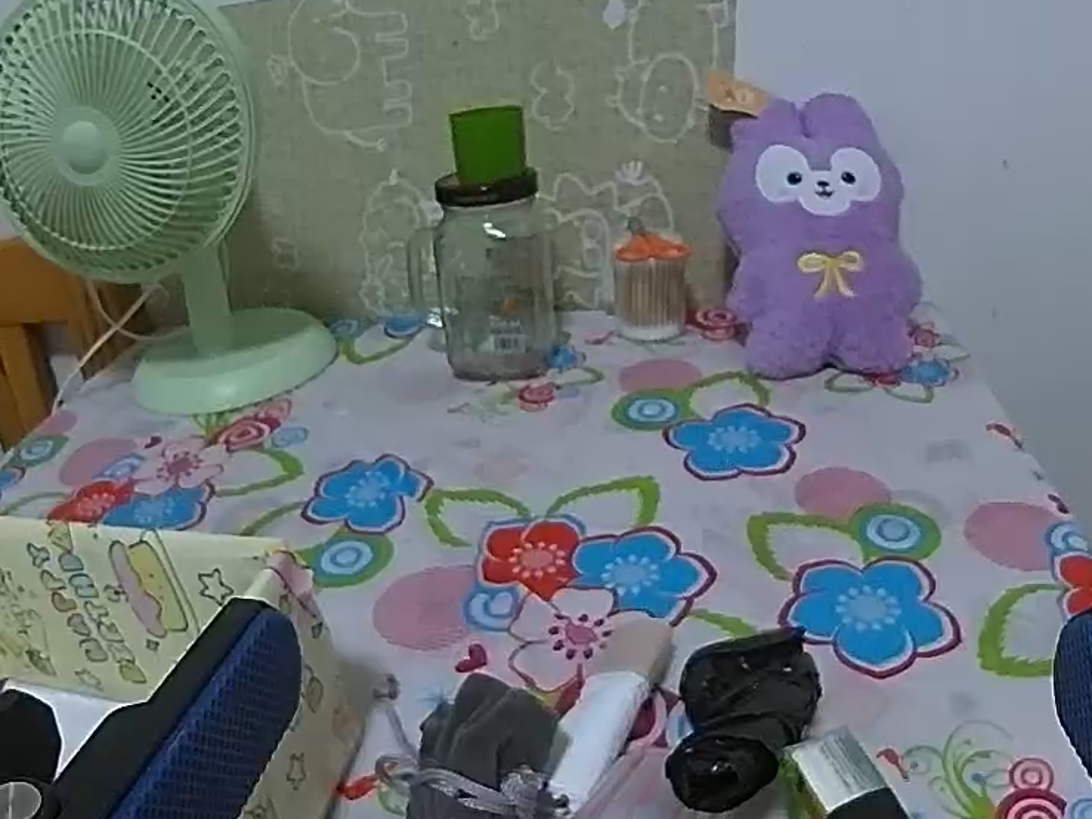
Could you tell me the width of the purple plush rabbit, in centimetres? Around 11.7 centimetres, I'd say.
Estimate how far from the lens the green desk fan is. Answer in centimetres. I'd estimate 46.8 centimetres.
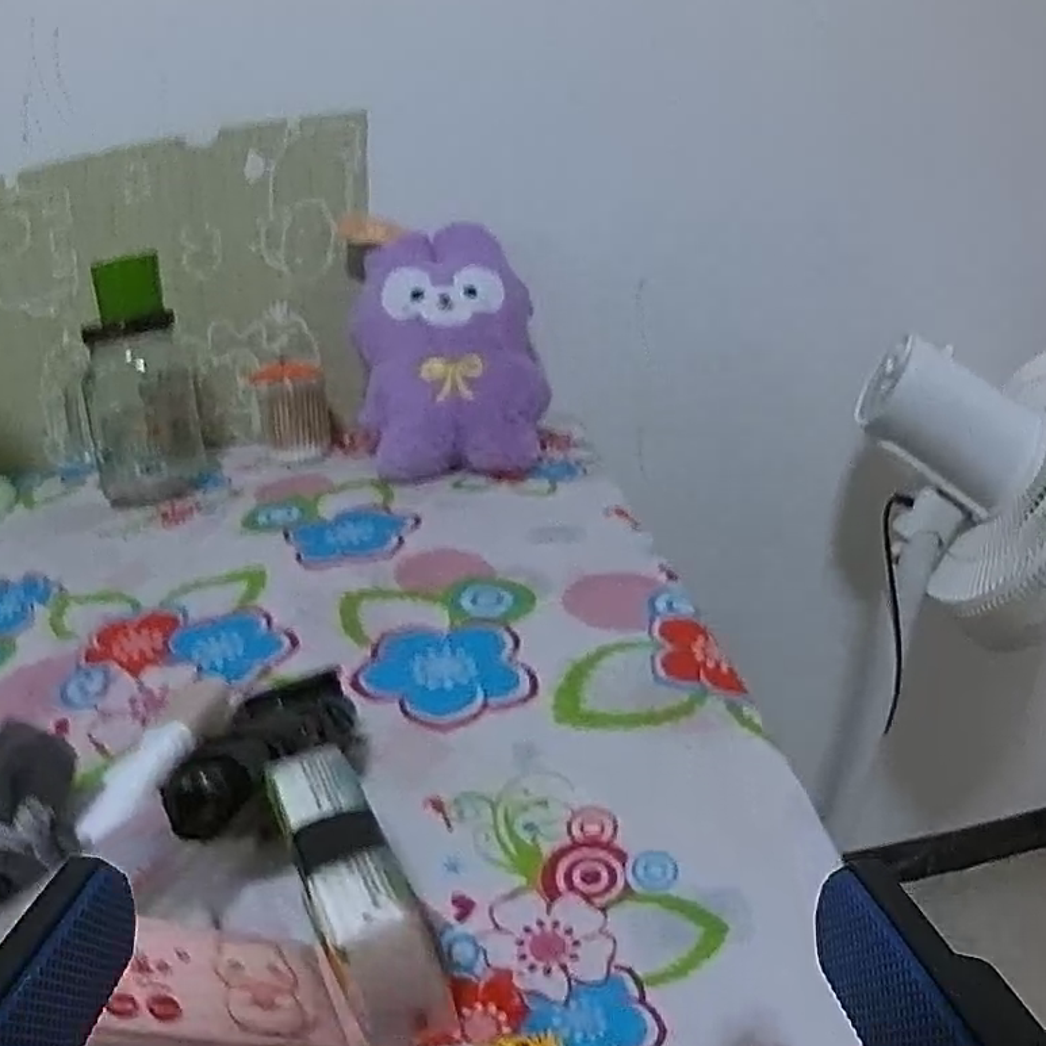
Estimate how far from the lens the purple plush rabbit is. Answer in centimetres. I'd estimate 57.3 centimetres.
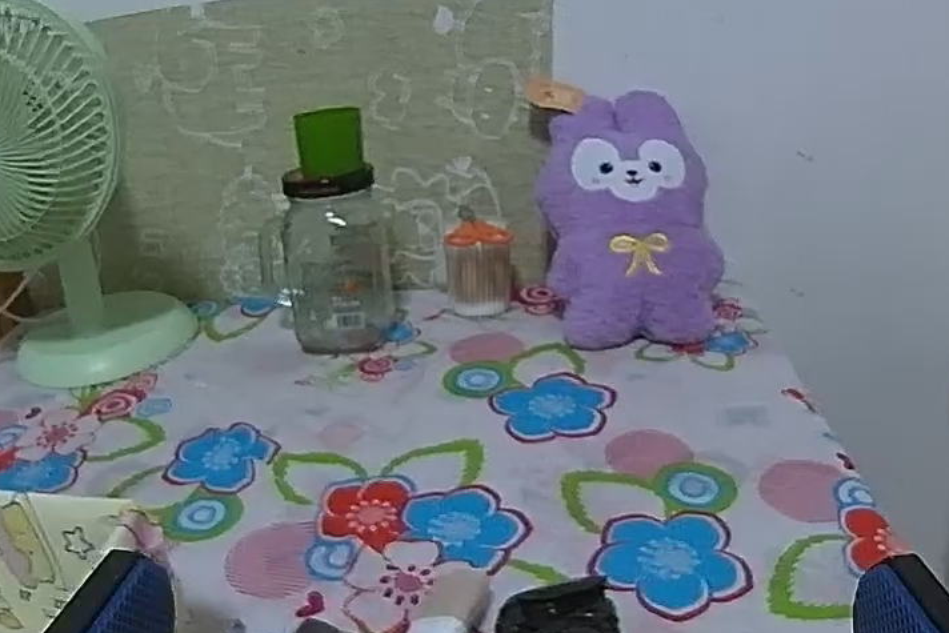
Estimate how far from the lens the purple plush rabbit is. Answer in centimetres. I'd estimate 62.6 centimetres.
